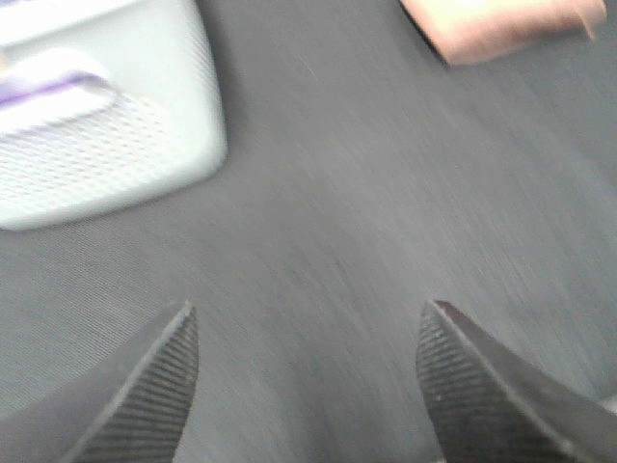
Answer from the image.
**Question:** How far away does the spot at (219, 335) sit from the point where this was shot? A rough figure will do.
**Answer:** 37 cm

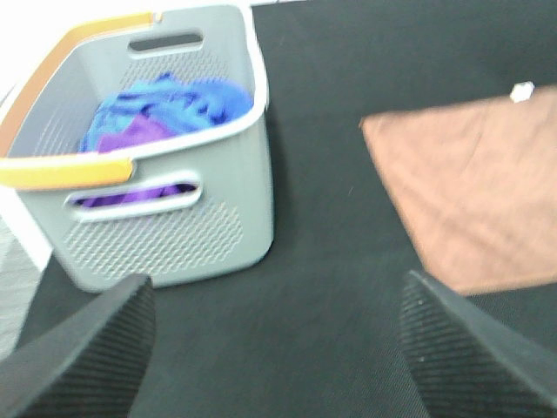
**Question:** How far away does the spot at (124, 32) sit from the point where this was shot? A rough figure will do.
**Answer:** 63 cm

